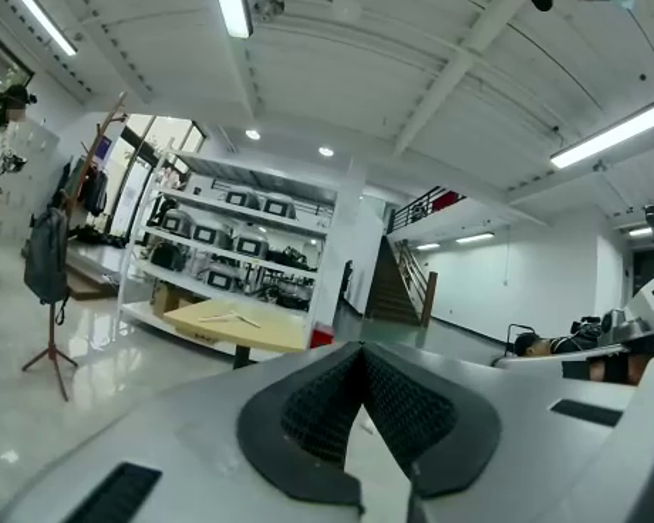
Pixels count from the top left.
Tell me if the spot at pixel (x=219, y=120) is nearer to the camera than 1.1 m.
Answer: No
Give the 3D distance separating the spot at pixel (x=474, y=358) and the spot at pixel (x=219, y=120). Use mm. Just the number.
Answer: 5133
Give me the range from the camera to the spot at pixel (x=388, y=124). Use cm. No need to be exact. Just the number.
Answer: 214
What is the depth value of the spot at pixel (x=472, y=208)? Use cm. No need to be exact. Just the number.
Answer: 351
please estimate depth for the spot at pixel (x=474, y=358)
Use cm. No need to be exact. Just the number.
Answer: 287
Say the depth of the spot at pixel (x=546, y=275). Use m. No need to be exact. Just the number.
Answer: 2.66
